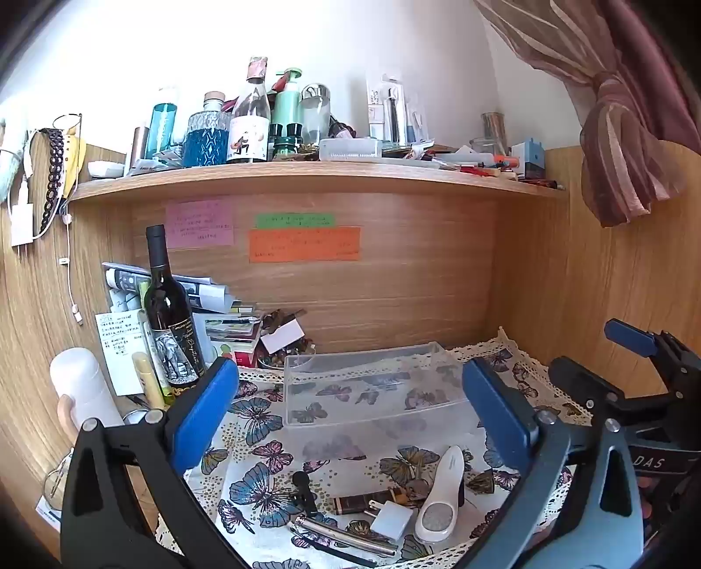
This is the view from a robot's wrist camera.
Q: what is distance between the spot at (353, 414) and the spot at (451, 266)
I need it in meters.
A: 0.368 m
Q: What distance is the spot at (551, 385) from the camera at, in meters?
A: 0.369 m
Q: What's the distance from my viewpoint to the spot at (451, 266), in meters?
A: 0.557 m
Q: In this picture, how far from the camera is the spot at (159, 124), in meters?
A: 0.288 m
Q: Tell me if the spot at (352, 186) is beyond 0.9 m from the camera. (Y/N)
A: N
